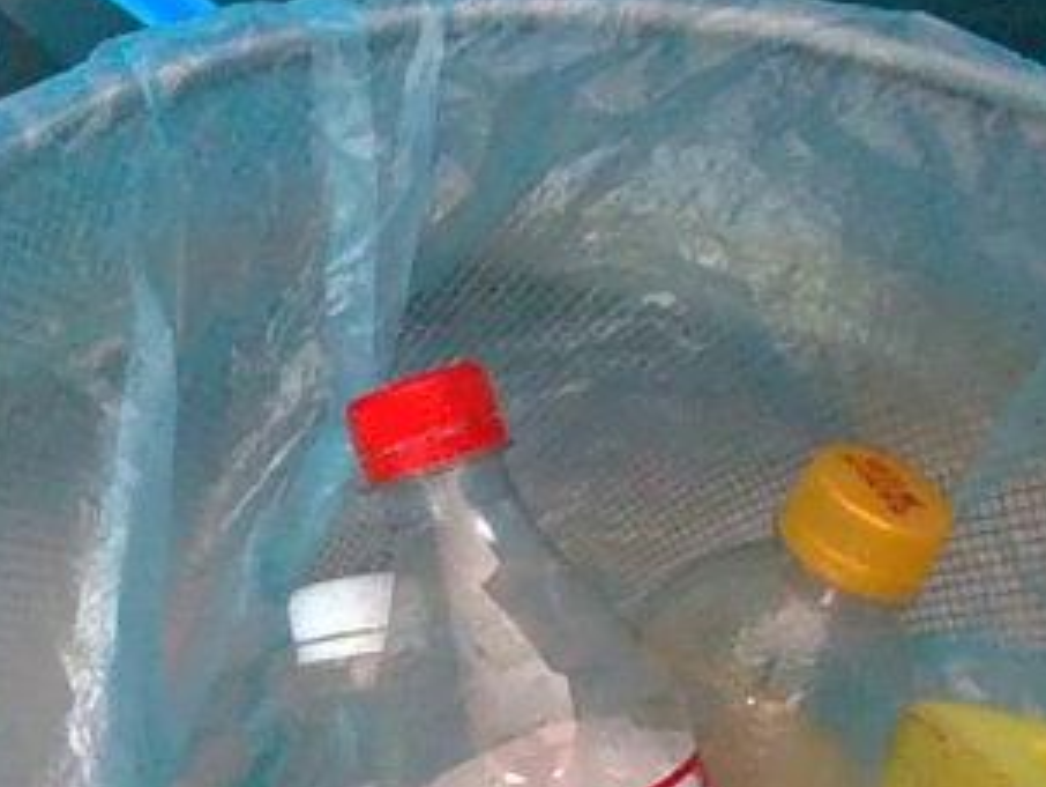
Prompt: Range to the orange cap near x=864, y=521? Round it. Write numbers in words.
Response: Twenty-six centimetres.

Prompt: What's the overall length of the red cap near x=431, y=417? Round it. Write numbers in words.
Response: Three centimetres.

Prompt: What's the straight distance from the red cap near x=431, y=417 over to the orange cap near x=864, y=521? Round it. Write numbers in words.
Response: Nine centimetres.

